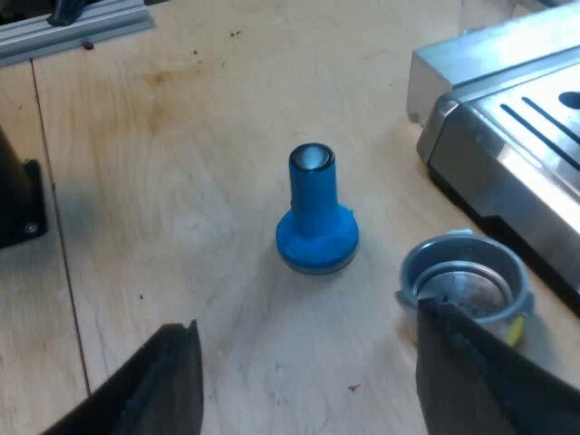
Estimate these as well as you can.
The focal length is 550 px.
How far is the black block near (18, 199) located from the spot at (49, 105) (meters)? Answer: Approximately 0.138 metres.
How far is the tamper near (314, 213) located from the aluminium rail near (73, 27) (meters)? Answer: Approximately 0.357 metres.
How far is the spot at (112, 171) located from the spot at (440, 237) (meters)? Answer: Approximately 0.242 metres.
How far is the spot at (470, 65) located from the spot at (331, 172) (meters)? Answer: Approximately 0.151 metres.
How far is the spot at (160, 343) located from the spot at (120, 353) (meters)? Answer: Approximately 0.215 metres.
i need the depth for the black block near (18, 199)
I need it in meters. Answer: Approximately 0.361 metres.
Is the tamper near (314, 213) at less than 0.4 metres from the camera? Answer: Yes.
I need to know: is the spot at (120, 353) over 0.6 metres from the camera? Answer: No.
